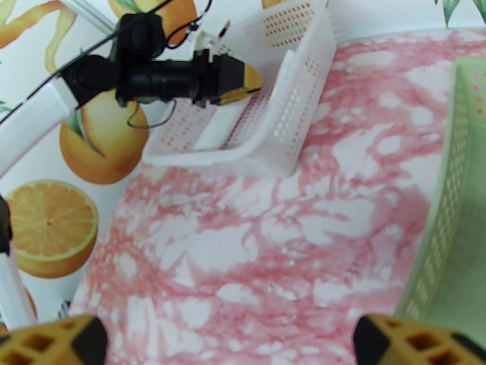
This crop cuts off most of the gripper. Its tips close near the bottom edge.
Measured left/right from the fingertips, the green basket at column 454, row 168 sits 169 millimeters right.
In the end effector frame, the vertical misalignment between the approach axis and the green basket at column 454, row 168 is 25 millimeters up.
